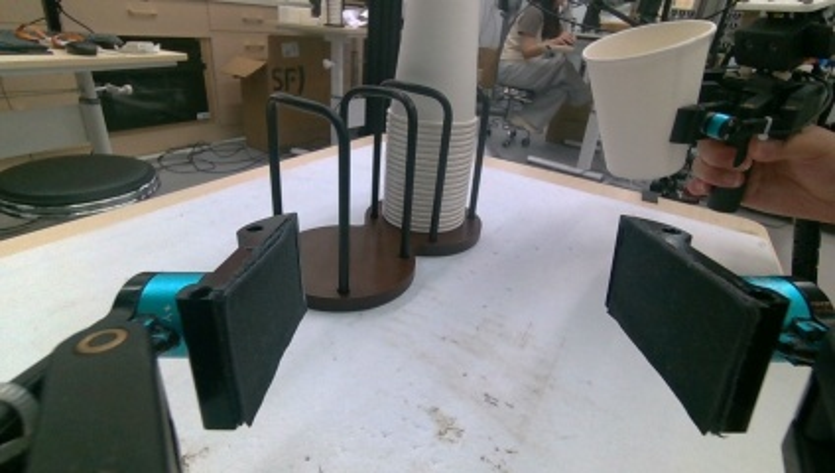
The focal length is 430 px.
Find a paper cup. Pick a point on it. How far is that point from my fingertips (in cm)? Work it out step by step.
Where the fingertips would meet: at (454, 264), depth ≈ 11.4 cm
Paper cup: at (644, 62), depth ≈ 25.5 cm
Ahead = object depth − fingertip depth = 25.5 − 11.4 = 14.1 cm
Right of the fingertips ≈ 12.7 cm
Down from the fingertips ≈ -11.2 cm
Straight-line distance = √(ahead² + right² + down²) = √(14.1² + 12.7² + (-11.2)²) = 22.0 cm
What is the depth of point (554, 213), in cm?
46.5
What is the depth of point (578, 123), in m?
3.344
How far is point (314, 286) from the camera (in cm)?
28.5
